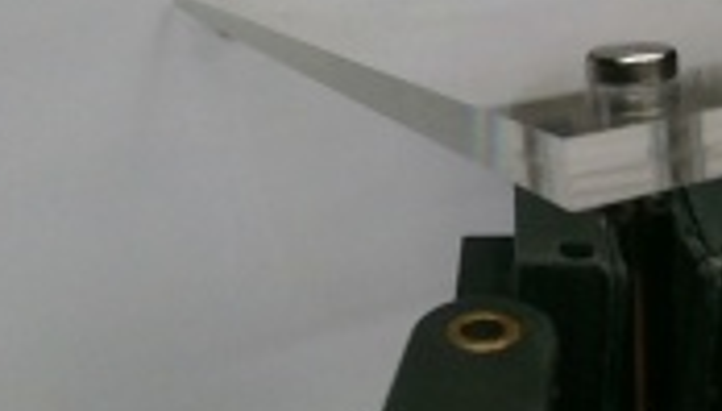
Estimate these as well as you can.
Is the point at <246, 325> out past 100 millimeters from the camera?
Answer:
yes
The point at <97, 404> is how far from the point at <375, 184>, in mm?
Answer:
Close to 82 millimeters.
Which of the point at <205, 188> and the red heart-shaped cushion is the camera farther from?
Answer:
No red heart-shaped cushion in view, so I can't say.
